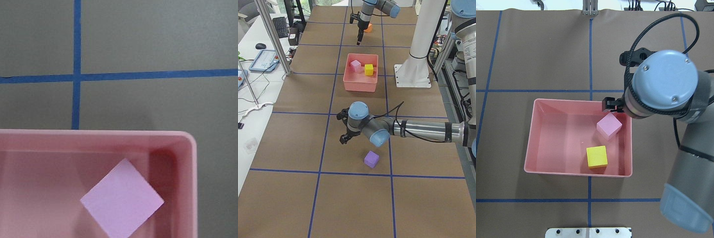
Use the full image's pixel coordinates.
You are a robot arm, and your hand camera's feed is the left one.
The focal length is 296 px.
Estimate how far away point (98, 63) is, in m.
0.411
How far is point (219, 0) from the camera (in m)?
0.430
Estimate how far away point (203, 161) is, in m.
0.375
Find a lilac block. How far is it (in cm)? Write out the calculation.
Position in the image: (120, 201)
Edges: (98, 224), (145, 180)
Apparent size = √((145 − 98)² + (224 − 180)²) = 64 px
Actual size ≈ 6.4 cm
Distance from the camera = focal length × actual size / apparent size = 296 × 6.4 / 64 = 29.6 cm
